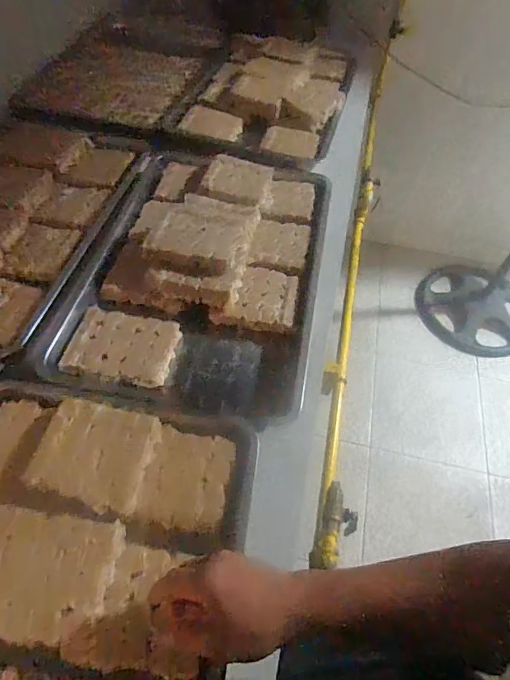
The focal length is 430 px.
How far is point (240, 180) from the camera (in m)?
0.839
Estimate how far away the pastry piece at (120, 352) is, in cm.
67.1
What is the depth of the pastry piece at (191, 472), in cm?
56.6
